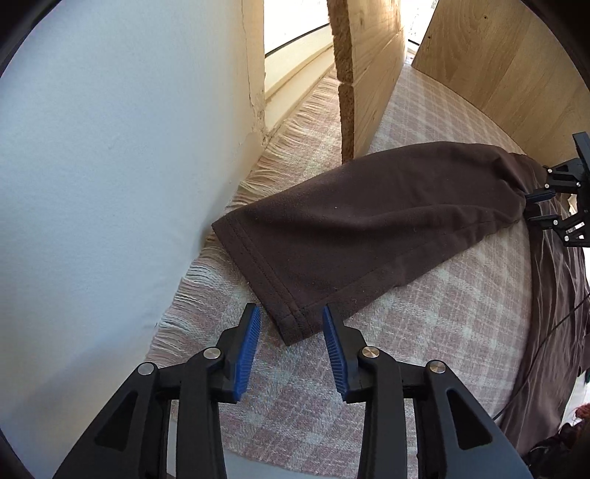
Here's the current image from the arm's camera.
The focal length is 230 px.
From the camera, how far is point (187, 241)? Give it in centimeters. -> 12.5 cm.
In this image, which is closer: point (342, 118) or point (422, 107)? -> Point (342, 118).
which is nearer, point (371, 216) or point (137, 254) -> Point (137, 254).
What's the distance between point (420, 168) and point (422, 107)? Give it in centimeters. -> 14.1 cm.
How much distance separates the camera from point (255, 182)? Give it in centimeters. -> 16.1 cm.
